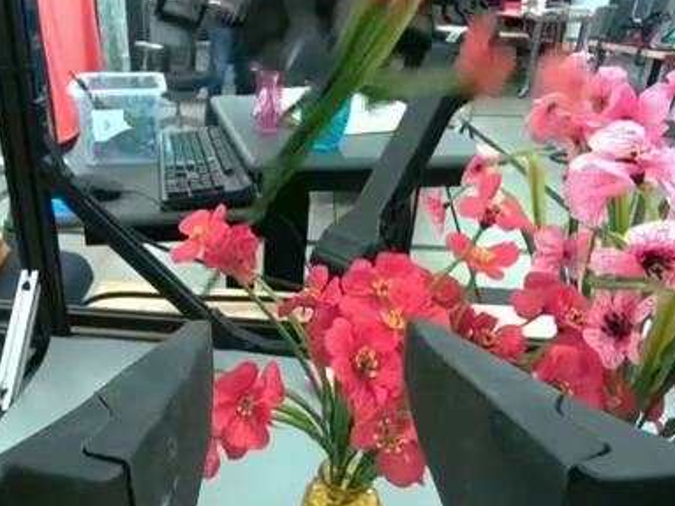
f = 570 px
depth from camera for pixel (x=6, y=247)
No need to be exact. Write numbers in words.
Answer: one hundred forty centimetres
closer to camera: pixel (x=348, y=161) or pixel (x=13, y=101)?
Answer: pixel (x=13, y=101)
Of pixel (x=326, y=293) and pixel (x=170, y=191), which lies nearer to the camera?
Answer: pixel (x=326, y=293)
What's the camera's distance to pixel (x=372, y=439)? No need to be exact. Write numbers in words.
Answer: twenty-two centimetres
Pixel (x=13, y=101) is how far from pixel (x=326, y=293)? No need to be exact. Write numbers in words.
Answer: forty-four centimetres
